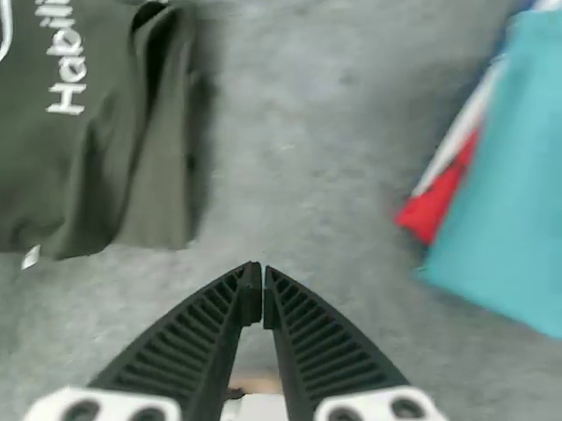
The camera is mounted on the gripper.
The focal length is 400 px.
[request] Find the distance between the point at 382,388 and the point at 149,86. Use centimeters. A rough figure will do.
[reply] 22 centimeters
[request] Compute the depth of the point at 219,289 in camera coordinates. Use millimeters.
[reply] 120 millimeters
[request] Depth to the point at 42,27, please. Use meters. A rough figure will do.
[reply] 0.25 meters
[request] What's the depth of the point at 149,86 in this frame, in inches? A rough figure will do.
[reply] 10 inches
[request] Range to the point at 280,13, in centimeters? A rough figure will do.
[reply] 24 centimeters
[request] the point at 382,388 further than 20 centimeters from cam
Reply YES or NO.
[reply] NO
